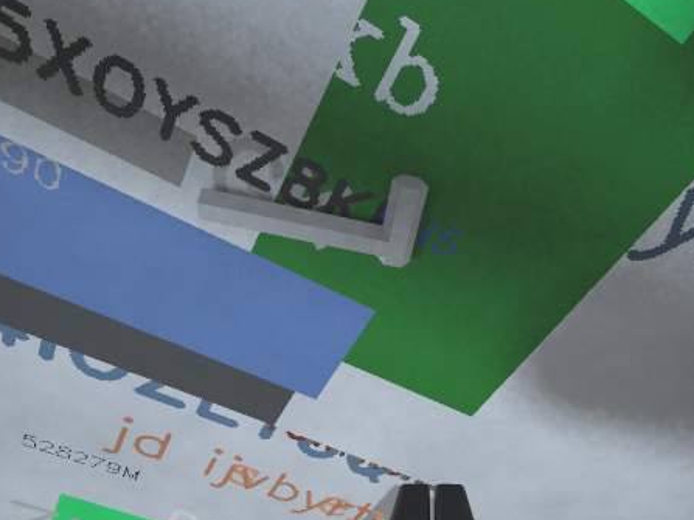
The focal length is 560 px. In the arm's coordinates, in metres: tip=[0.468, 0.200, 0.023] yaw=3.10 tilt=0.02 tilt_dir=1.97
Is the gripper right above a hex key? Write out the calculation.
Hex key: pixel (323, 225)
Going straight down, the gripper lands at: (429, 267)
Gap right in the picture: about -0.029 m
Gap up in the picture: about 0.019 m
Picture right, in the arm's axes = (cos(yaw), sin(yaw)) = (cos(3.10), sin(3.10)) = (-0.999, 0.042)
Picture up, in the arm's axes = (-sin(yaw), cos(yaw)) = (-0.042, -0.999)
Move = gap right * picture right + gap up * picture up = -0.029 * (-0.999, 0.042) + 0.019 * (-0.042, -0.999) = (0.028, -0.020) m
Goal = tip + move = (0.468, 0.200) + (0.028, -0.020) = (0.496, 0.180) m
Length of the move = sqrt(0.028^2 + (-0.020)^2) = 0.034 m
Lined up (within 0.02 m)? 0.034 >= 0.02, so no
